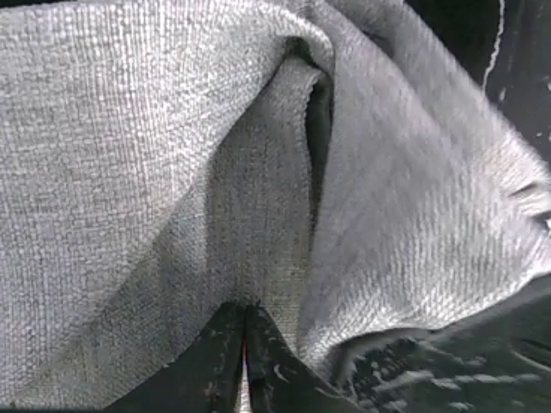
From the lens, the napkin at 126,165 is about 11.8 centimeters away.
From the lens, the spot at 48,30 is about 10.3 centimeters away.
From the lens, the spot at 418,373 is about 11.2 centimeters away.
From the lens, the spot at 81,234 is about 11.8 centimeters away.
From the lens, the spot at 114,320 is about 12.8 centimeters away.
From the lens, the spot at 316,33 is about 12.7 centimeters away.
